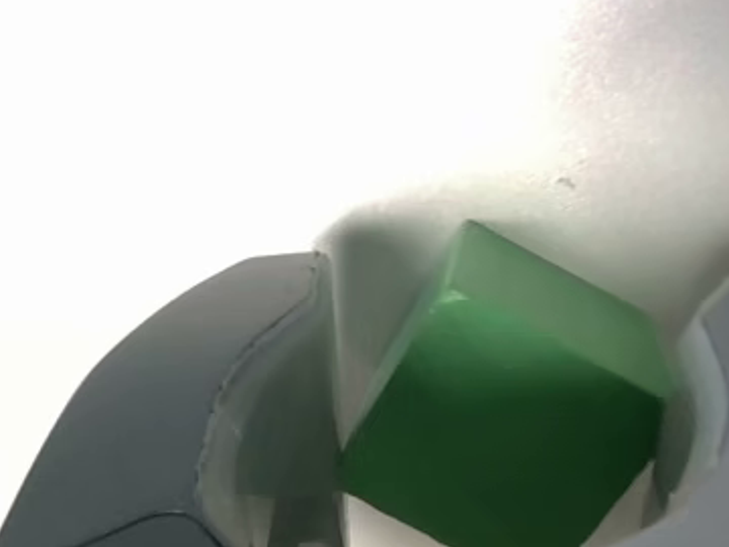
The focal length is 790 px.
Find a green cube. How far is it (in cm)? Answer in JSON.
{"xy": [523, 383], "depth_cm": 11.3}
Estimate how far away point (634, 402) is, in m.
0.11
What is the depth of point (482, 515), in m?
0.12
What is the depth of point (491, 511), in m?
0.12
